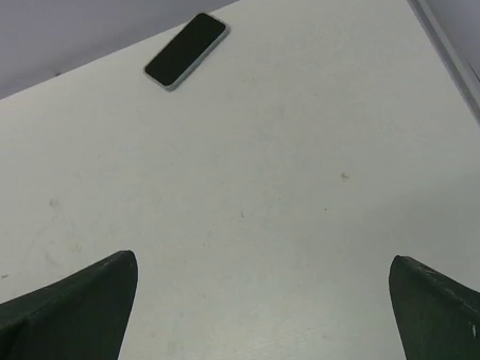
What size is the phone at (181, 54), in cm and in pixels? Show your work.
Physical size ≈ 14.6 cm
Edges: (156, 81), (216, 19)
Size in pixels = √((216 - 156)² + (81 - 19)²) = 86 px
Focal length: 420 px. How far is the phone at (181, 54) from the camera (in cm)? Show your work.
Depth = focal length × physical size / size in pixels = 420 × 14.6 / 86 = 71.3 cm
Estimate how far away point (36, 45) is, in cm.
71.5
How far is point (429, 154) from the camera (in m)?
0.532
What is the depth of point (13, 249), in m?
0.634
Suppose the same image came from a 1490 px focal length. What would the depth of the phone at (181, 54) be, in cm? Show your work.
Depth = focal length × physical size / size in pixels = 1490 × 14.6 / 86 = 253.0 cm
